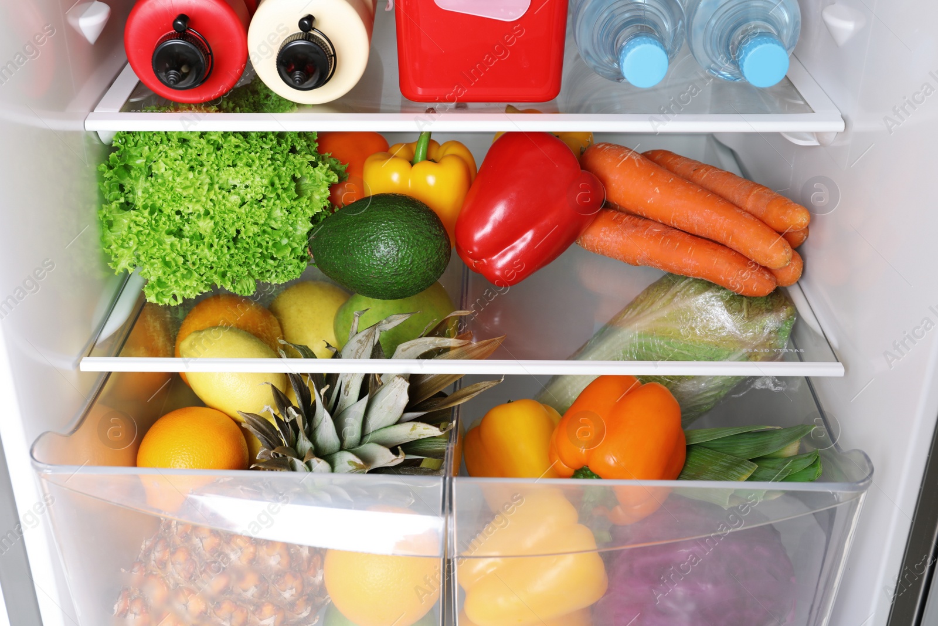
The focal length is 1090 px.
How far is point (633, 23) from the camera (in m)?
0.642
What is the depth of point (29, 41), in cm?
60.9
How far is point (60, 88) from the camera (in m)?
0.641
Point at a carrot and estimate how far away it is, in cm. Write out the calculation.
Pixel: (682, 203)
Opposite edges: (583, 155), (791, 258)
Size in the image = √((791 - 583)² + (258 - 155)²) = 232 px
True size ≈ 15.6 cm
Depth = focal length × true size / size in the image = 1090 × 15.6 / 232 = 73.3 cm
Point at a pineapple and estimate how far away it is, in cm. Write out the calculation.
Pixel: (366, 408)
Opposite edges: (251, 466), (503, 338)
Size in the image = √((503 - 251)² + (466 - 338)²) = 283 px
True size ≈ 18.4 cm
Depth = focal length × true size / size in the image = 1090 × 18.4 / 283 = 70.9 cm
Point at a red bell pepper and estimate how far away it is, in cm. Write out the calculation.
Pixel: (525, 207)
Opposite edges: (476, 271), (568, 147)
Size in the image = √((568 - 476)² + (271 - 147)²) = 154 px
True size ≈ 10.3 cm
Depth = focal length × true size / size in the image = 1090 × 10.3 / 154 = 72.9 cm
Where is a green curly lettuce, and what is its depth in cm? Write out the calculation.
Pixel: (213, 207)
Opposite edges: (101, 220), (342, 175)
Size in the image = √((342 - 101)² + (220 - 175)²) = 245 px
True size ≈ 15.8 cm
Depth = focal length × true size / size in the image = 1090 × 15.8 / 245 = 70.3 cm
